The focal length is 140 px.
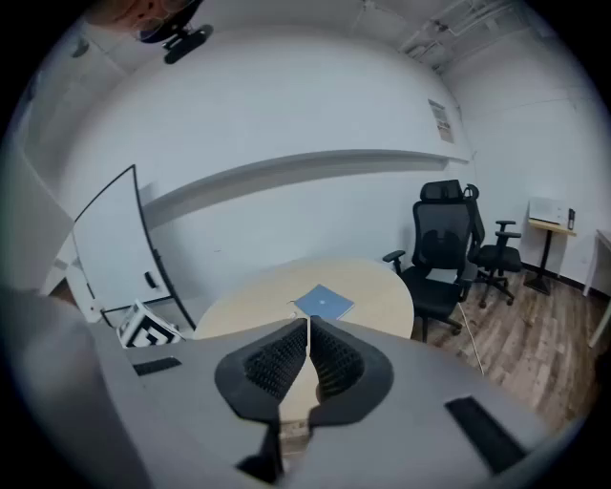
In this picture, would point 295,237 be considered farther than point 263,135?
Yes

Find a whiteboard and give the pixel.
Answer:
[111,240]

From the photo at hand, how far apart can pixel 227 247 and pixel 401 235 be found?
5.721 ft

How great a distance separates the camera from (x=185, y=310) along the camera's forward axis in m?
0.804

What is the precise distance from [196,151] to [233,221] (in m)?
0.596

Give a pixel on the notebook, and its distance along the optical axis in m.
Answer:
(323,303), 0.577 m

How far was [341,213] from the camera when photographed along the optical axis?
4.108 ft

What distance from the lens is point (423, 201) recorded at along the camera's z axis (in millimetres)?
1092

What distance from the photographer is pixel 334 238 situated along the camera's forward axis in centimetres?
127.4

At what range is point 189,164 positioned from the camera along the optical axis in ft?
2.552

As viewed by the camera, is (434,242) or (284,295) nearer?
(284,295)

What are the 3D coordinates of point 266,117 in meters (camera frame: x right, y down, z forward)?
(-0.293, -0.917, 0.835)

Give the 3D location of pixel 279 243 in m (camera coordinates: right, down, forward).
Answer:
(-0.230, -0.006, 1.178)

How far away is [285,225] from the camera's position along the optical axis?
1167mm

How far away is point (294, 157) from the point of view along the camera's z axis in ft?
3.179

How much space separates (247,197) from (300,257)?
2.158ft

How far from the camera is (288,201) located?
1139 mm

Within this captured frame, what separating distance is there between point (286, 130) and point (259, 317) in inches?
46.92

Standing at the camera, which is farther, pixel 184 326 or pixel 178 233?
pixel 184 326
